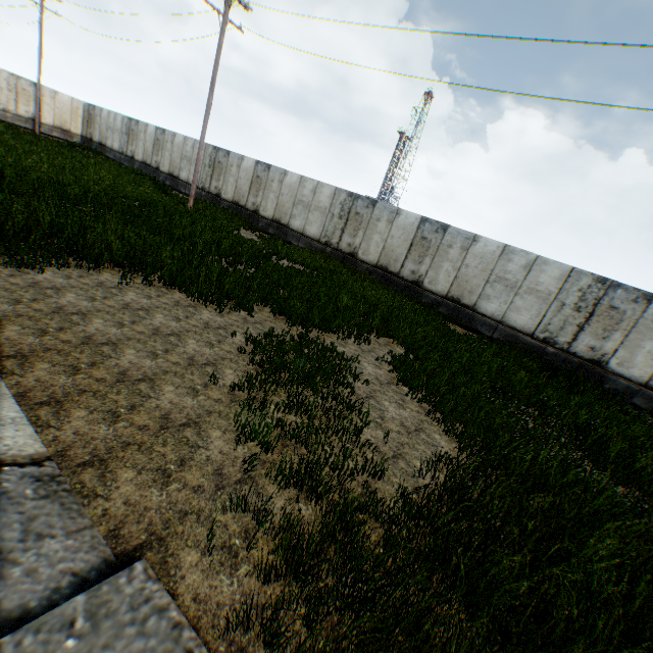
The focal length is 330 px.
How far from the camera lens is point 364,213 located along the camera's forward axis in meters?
16.1

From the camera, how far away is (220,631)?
7.27 ft

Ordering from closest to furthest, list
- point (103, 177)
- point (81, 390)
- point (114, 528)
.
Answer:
point (114, 528)
point (81, 390)
point (103, 177)

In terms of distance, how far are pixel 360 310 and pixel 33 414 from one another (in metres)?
7.87

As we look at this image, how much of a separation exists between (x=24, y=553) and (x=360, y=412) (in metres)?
3.88

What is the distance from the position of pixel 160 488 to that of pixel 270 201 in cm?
1858

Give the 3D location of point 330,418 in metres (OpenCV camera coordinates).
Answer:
(0.05, 1.27, 4.51)

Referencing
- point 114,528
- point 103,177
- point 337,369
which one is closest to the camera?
point 114,528

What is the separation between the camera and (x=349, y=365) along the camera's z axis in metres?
6.44

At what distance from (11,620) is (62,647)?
15.3 inches

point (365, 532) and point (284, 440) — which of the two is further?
point (284, 440)

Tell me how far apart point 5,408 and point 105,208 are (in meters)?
9.33

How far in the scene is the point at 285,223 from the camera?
1888 cm

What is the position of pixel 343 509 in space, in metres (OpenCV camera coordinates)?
(0.17, 1.83, 3.26)

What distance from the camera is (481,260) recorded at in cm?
1357

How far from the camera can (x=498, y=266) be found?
13.3 m

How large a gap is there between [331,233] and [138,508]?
52.5 ft

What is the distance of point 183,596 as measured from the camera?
2.36m

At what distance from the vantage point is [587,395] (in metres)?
10.2

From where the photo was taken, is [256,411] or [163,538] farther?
[256,411]

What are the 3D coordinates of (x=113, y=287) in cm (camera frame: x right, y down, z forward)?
(-421, -78, 646)

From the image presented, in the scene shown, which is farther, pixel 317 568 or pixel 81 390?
pixel 81 390

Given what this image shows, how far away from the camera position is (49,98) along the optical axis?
27875 millimetres
